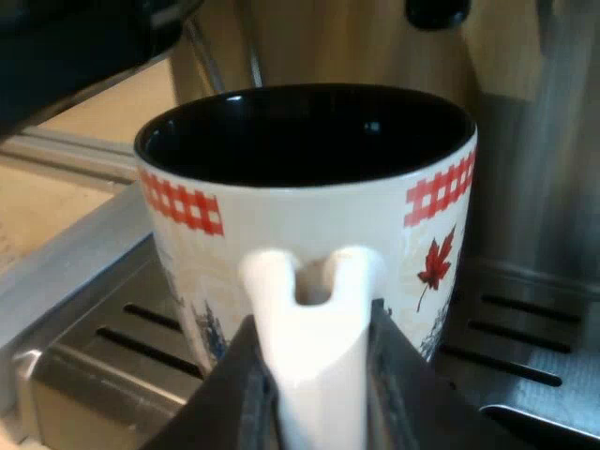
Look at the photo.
[request] Can you measure point [384, 331] to the drip tray at [525, 361]?
A: 5 in B: 3 in
[reply] A
[request] Nearer to camera: the drip tray at [525, 361], or point [384, 331]?
A: point [384, 331] B: the drip tray at [525, 361]
[reply] A
[request] Please compare the mug handle at [314, 329] and point [126, 127] and say which is nearer to the camera.
A: point [126, 127] B: the mug handle at [314, 329]
[reply] B
[request] What's the camera depth reading for point [545, 149]?
A: 14 in B: 8 in C: 43 in D: 25 in
[reply] B
[request] Say how far point [582, 129] is from the mug handle at [314, 329].
A: 3 in B: 6 in
[reply] B
[request] i need the depth for point [103, 213]
A: 13 in B: 21 in
[reply] A
[request] Camera-to-point [483, 137] range?
A: 12 in B: 6 in C: 9 in
[reply] C
[request] How much distance separates the camera from point [582, 129]?
A: 8 in B: 4 in
[reply] A
